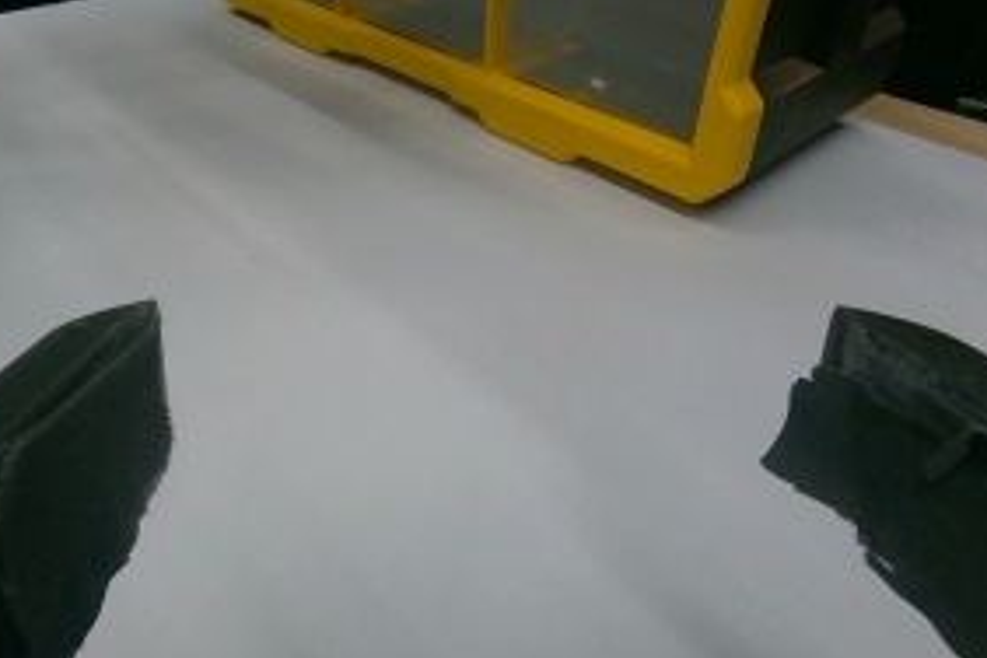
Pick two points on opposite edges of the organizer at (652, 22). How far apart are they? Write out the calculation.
Real span ≈ 32.0 cm
Edge pixels: (299, 42), (897, 42)
Apparent span = 897 - 299 = 598 px
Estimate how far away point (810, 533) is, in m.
0.19
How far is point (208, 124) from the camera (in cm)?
39.3
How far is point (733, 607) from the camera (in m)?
0.18
